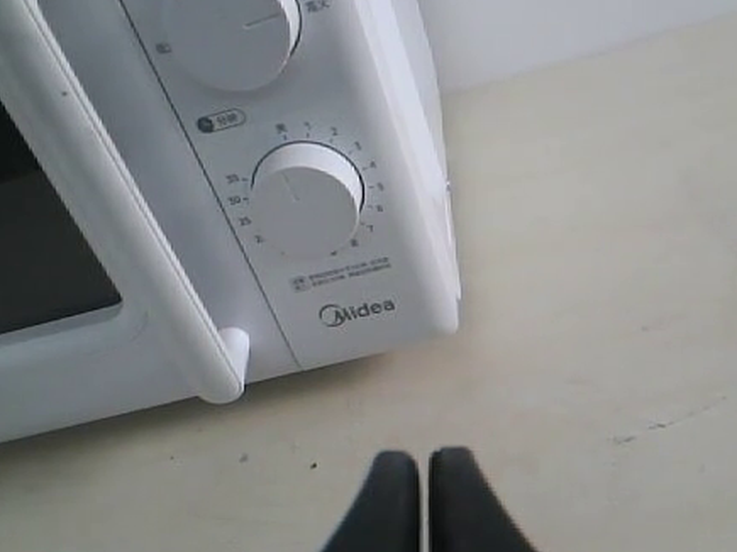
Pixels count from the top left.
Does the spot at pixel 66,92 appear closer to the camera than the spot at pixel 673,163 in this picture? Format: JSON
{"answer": true}
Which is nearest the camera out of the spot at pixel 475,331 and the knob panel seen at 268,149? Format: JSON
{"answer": "knob panel seen at 268,149"}
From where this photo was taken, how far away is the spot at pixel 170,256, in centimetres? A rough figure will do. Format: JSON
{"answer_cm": 34}
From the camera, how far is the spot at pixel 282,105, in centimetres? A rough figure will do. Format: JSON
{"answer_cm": 33}
